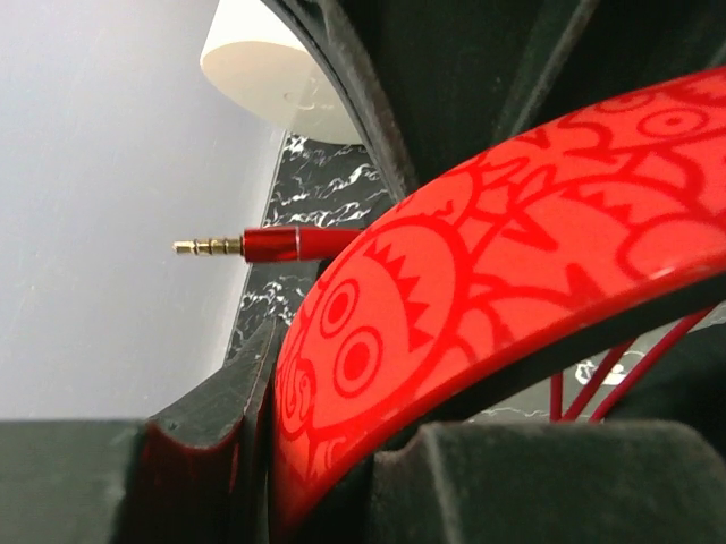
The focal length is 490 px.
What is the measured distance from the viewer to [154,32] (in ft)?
2.155

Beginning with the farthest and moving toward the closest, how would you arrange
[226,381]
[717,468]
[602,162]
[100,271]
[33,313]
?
[100,271]
[33,313]
[226,381]
[602,162]
[717,468]

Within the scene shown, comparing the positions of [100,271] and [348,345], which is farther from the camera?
[100,271]

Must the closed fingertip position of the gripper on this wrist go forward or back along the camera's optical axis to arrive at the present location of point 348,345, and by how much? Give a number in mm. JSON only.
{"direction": "back", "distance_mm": 77}

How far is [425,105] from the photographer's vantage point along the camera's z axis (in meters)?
0.085

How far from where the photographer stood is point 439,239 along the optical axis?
70 mm

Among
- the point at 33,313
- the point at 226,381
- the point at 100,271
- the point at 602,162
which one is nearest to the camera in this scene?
the point at 602,162

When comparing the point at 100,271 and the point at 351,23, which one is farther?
the point at 100,271

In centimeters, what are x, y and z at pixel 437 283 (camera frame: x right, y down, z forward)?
(0.9, 0.2, 6.5)

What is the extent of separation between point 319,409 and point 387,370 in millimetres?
14

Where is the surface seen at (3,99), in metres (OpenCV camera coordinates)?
(-0.418, -0.203, 0.526)

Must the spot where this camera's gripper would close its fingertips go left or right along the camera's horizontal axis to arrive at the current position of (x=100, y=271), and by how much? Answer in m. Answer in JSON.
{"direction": "left", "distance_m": 0.329}

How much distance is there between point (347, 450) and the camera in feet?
0.215

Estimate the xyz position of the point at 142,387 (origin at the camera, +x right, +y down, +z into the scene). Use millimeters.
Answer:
(-314, 164, 664)

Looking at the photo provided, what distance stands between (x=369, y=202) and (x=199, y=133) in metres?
0.288

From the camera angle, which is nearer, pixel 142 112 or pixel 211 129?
pixel 142 112

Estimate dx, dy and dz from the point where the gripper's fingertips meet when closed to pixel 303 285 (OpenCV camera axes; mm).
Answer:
(-64, -1, 525)

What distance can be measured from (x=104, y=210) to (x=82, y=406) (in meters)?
0.261

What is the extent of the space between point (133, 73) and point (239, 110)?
0.173 meters

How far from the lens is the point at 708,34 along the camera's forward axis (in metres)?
0.079

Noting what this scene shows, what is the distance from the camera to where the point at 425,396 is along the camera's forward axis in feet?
0.190

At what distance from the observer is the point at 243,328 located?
2.381ft

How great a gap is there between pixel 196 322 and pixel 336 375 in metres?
0.702

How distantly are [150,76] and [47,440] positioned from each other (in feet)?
2.421

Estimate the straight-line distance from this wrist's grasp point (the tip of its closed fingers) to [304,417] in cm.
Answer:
7.6

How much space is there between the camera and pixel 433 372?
0.058m

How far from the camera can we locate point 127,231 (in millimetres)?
641
